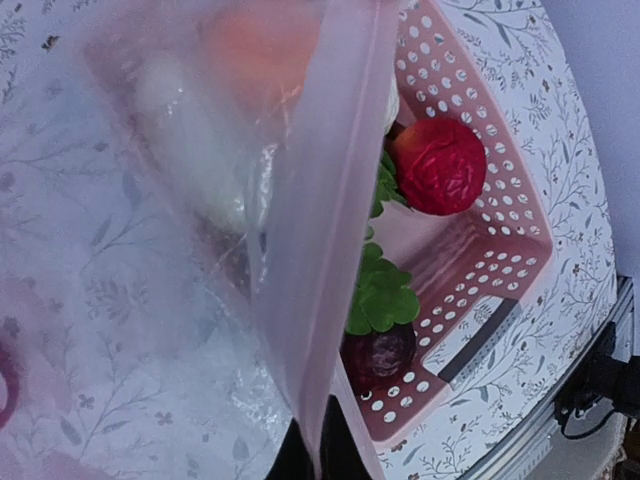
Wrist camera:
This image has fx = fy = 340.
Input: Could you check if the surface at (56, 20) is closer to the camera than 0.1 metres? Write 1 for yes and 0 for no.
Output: 0
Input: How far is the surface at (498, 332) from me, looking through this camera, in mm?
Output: I'd say 205 millimetres.
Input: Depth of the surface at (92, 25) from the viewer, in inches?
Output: That's 7.3 inches.
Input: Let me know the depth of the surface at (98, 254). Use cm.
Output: 19.9 centimetres, roughly.
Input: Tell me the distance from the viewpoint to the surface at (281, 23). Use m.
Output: Depth: 0.224 metres.
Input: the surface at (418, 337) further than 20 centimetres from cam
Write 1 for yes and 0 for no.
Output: 1
